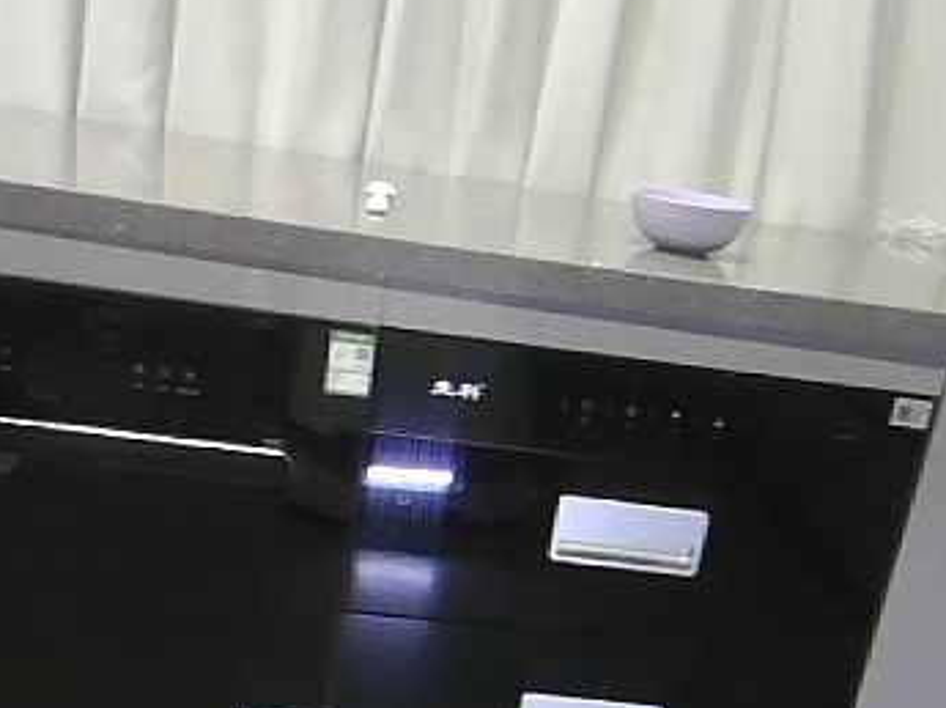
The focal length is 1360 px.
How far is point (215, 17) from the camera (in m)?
1.815
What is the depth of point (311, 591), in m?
1.434
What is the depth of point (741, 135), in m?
1.931
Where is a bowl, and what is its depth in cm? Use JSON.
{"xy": [681, 220], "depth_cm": 143.7}
